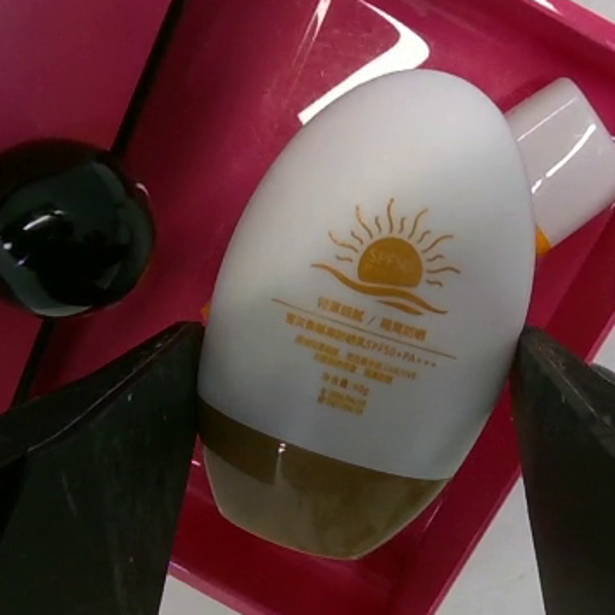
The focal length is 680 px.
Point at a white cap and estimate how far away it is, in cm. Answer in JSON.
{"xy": [579, 175], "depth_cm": 16.3}
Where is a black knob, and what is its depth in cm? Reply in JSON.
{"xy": [57, 232], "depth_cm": 11.1}
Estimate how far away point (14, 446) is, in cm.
8.1
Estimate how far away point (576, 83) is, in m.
0.168
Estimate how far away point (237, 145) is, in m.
0.191
